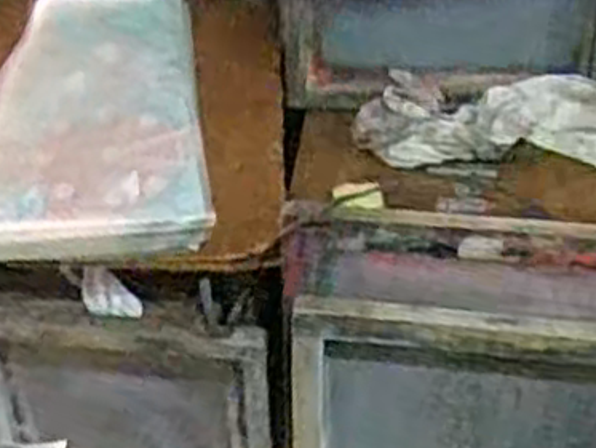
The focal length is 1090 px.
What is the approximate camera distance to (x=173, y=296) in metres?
1.39

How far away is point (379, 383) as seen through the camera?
144.0 cm

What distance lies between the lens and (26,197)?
133.8 centimetres

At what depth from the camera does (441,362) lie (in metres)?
1.37

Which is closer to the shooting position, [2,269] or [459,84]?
[2,269]

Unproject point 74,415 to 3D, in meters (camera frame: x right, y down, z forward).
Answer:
(-0.312, 0.266, 1.507)

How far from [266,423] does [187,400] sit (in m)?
0.11

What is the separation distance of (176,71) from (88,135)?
0.17 metres

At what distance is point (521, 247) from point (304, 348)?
303mm

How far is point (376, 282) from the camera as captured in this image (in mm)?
1319

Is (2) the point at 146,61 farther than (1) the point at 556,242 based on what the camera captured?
Yes

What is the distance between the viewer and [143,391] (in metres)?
1.48

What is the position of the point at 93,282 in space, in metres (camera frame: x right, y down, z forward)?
(-0.262, 0.075, 1.388)

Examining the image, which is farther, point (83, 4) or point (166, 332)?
point (83, 4)

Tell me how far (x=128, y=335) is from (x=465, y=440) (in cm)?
47.0

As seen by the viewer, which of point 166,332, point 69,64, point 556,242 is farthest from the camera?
point 69,64

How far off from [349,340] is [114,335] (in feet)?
1.02

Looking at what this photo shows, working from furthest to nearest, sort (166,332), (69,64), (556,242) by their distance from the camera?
(69,64)
(166,332)
(556,242)

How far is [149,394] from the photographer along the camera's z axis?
1.47 m

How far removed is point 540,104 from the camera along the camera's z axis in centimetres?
154.2

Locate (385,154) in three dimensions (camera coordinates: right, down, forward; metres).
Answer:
(0.118, -0.094, 1.474)

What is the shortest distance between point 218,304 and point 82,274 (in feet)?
0.58

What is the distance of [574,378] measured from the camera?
1338mm
